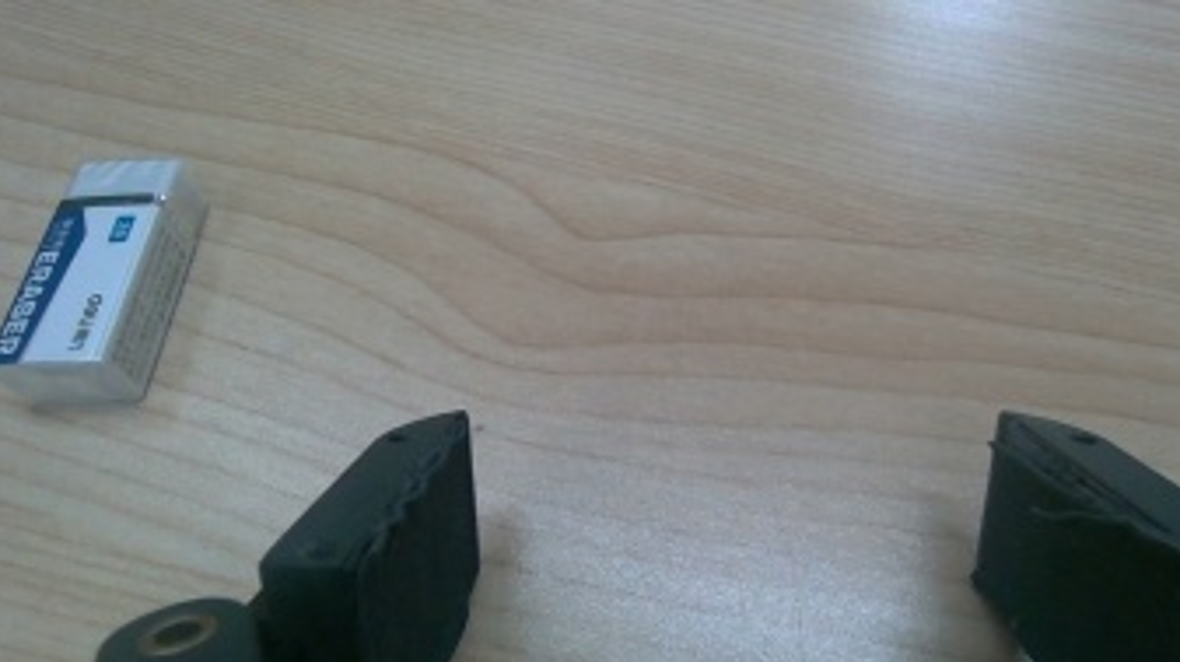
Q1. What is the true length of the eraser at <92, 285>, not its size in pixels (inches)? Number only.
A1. 1.8

